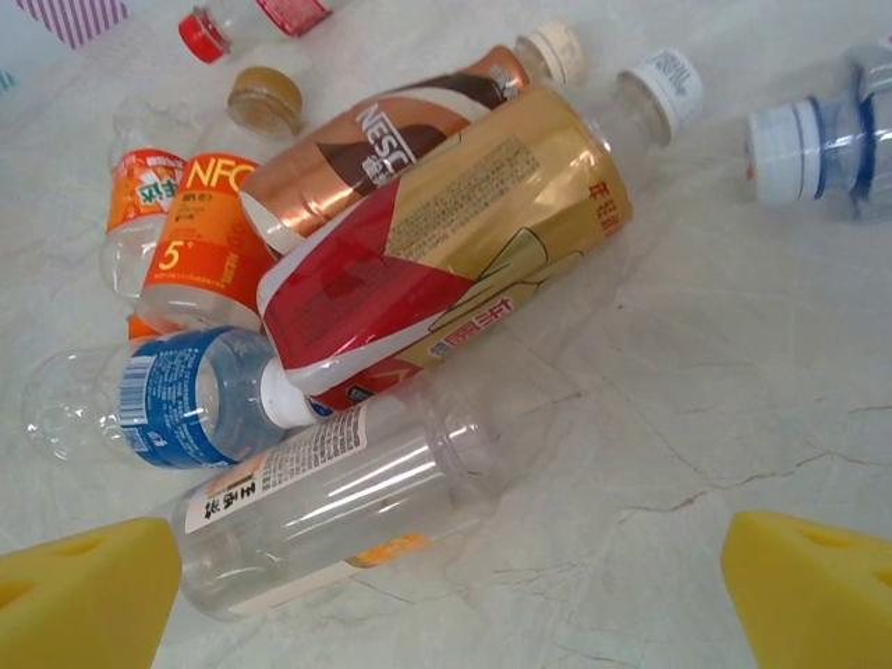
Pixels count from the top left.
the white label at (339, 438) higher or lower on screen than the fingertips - Higher.
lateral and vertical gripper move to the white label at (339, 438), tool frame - Left 1.5 inches and down 1.8 inches.
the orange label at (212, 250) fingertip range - 8.2 inches.
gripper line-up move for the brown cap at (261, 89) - Left 4.1 inches and up 2.4 inches.
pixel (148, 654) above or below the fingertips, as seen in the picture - Below.
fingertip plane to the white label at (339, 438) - 3.5 inches.
